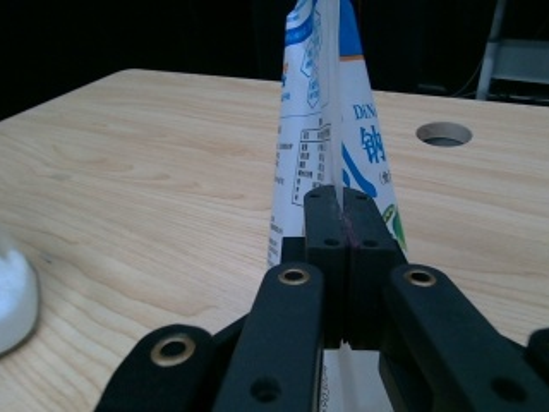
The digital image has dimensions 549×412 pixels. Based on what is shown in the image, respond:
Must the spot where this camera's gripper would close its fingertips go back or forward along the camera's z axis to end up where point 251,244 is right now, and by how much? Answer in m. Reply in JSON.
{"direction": "forward", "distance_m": 0.145}

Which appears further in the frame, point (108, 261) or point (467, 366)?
point (108, 261)

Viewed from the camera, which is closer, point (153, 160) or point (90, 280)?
point (90, 280)

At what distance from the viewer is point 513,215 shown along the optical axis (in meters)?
0.236

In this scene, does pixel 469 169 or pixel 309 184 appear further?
pixel 469 169

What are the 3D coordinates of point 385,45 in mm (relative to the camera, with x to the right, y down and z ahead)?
(465, -674, 1528)

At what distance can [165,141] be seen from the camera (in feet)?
1.336

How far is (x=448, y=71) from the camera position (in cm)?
153.1

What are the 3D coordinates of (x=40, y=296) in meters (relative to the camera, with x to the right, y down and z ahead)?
(-0.150, 0.058, 0.251)

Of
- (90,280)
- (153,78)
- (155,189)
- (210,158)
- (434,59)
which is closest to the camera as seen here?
(90,280)

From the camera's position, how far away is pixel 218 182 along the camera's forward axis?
32.5cm

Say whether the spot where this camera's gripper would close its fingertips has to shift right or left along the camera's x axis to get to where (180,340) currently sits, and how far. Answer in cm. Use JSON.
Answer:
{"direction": "left", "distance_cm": 3.3}

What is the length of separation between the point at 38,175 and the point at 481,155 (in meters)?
0.416

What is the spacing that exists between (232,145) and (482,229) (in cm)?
24.1

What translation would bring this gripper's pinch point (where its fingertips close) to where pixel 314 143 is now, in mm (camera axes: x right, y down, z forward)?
(-4, -29, 19)

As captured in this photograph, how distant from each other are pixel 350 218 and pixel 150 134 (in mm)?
379

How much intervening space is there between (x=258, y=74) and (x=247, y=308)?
1.358 m

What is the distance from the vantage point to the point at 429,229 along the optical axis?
0.787 feet

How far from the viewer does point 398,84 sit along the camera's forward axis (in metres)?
1.507

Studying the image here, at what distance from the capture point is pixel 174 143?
15.72 inches

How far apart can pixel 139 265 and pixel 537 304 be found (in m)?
0.240

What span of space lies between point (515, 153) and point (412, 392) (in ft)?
0.972

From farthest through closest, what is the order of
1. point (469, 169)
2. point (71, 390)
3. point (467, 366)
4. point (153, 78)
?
point (153, 78), point (469, 169), point (71, 390), point (467, 366)

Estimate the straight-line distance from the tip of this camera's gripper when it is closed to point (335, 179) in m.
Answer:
0.015

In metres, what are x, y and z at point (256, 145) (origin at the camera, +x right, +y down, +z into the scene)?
(-0.017, -0.060, 0.369)

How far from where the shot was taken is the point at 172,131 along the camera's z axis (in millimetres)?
426

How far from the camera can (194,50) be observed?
1.484m
